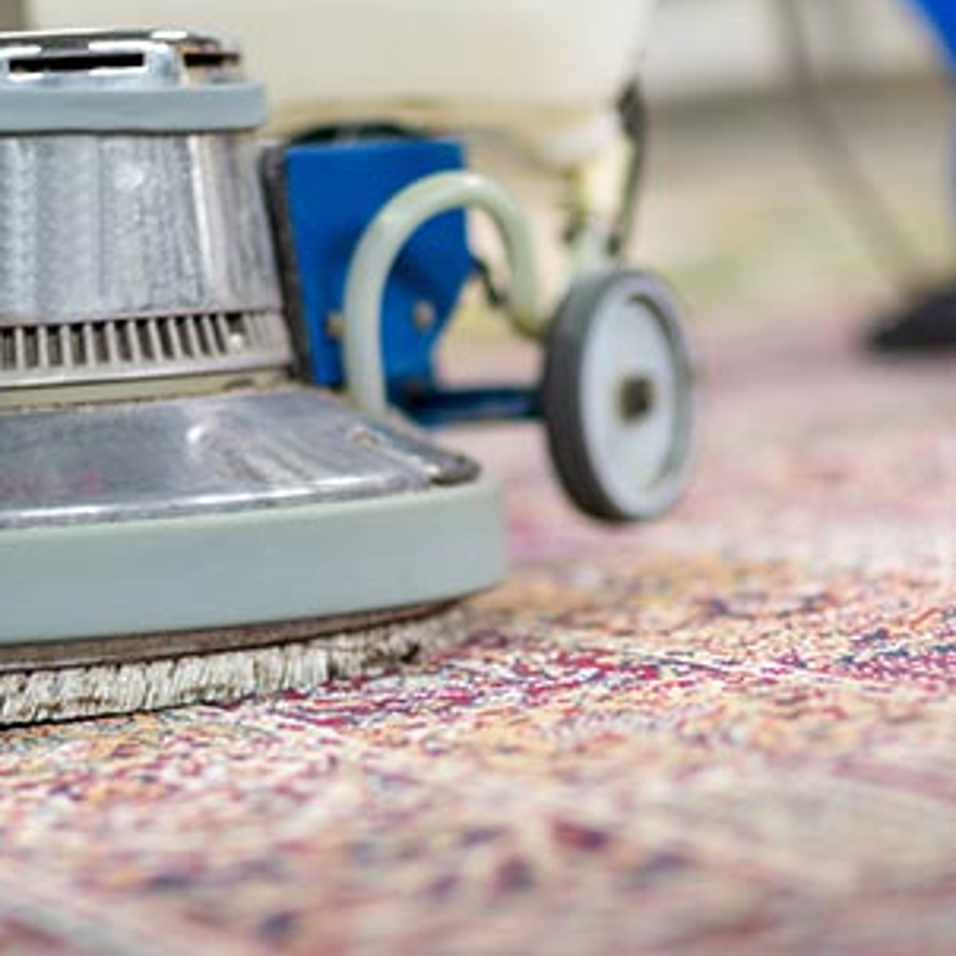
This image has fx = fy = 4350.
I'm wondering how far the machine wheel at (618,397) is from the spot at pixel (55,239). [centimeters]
36.4 cm
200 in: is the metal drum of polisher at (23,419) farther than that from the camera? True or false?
false
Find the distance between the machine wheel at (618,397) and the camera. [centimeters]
229.8 cm
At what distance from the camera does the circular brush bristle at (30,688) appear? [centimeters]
203.8 cm
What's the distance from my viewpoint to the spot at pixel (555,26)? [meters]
2.289 m
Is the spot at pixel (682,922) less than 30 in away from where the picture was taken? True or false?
false
